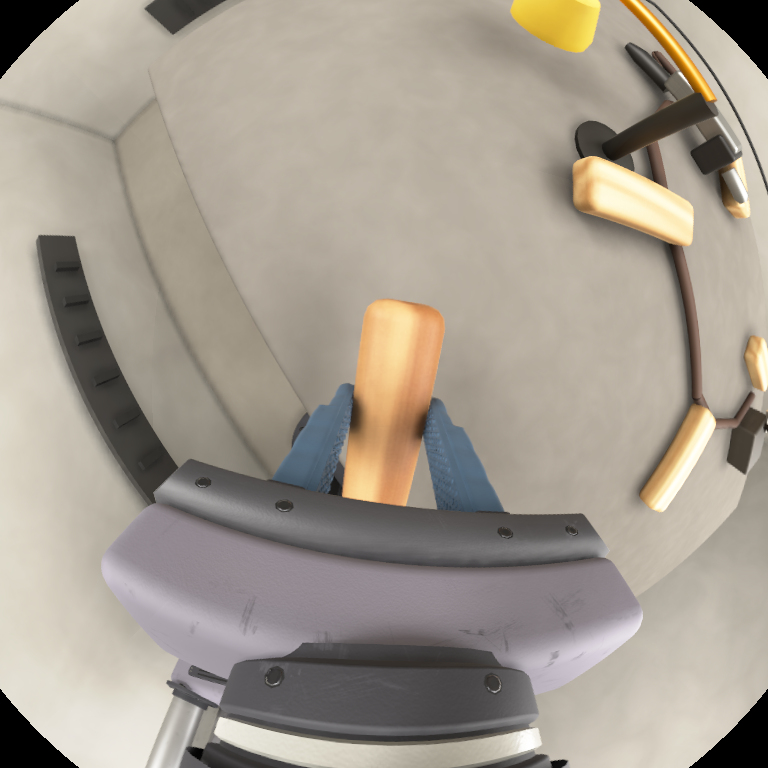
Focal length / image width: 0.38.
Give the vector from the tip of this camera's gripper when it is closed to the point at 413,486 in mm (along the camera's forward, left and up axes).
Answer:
(153, -34, -115)

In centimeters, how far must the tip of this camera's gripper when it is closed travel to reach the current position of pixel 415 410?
3.2

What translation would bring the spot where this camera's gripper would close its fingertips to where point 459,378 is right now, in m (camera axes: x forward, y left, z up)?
(0.110, -0.079, 0.022)

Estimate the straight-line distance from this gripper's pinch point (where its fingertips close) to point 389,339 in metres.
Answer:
0.06

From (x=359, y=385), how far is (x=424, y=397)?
0.04 metres

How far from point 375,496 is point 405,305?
0.13 meters

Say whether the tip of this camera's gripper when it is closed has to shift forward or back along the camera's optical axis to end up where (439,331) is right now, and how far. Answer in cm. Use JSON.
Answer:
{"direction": "back", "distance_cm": 4.0}

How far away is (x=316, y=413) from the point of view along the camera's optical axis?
14.7 centimetres

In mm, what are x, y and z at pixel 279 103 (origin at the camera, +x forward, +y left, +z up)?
(223, 125, 335)

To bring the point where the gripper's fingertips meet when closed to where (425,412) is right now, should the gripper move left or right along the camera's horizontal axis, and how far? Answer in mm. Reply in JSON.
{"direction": "right", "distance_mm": 22}

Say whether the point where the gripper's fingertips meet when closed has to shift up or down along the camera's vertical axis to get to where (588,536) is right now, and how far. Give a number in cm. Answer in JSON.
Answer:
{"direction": "down", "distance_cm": 3.0}

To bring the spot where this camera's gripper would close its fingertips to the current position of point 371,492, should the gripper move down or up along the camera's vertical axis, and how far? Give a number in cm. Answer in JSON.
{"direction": "down", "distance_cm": 6.0}

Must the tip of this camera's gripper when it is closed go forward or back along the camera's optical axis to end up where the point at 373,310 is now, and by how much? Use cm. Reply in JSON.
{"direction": "back", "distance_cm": 4.2}

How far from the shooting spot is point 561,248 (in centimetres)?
26.9

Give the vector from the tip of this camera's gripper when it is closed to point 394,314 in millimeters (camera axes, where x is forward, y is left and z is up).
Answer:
(-44, -2, 55)

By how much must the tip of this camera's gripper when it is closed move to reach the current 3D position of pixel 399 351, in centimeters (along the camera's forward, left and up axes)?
(-3.9, -0.5, 3.5)

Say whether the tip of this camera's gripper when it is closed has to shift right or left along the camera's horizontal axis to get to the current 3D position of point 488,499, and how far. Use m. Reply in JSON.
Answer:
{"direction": "right", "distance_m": 0.035}

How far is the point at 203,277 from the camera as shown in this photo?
1018 mm

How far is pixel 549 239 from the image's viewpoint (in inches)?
10.51

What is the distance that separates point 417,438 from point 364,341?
7.1 centimetres
